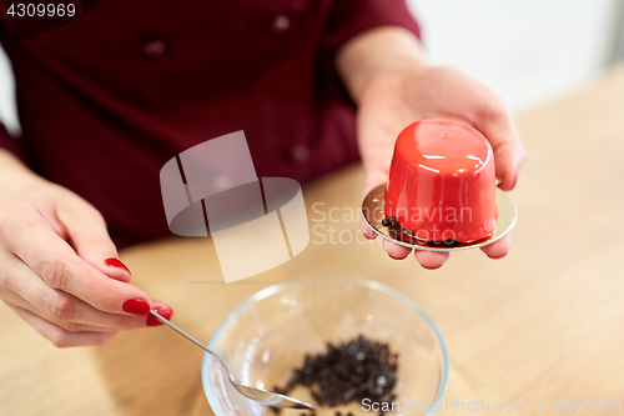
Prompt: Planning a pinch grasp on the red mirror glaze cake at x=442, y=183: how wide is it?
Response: Best guess: 2.7 inches.

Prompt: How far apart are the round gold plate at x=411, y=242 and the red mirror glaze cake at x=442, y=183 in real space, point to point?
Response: ~1.5 inches

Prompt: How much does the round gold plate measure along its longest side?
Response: 3.4 inches end to end.

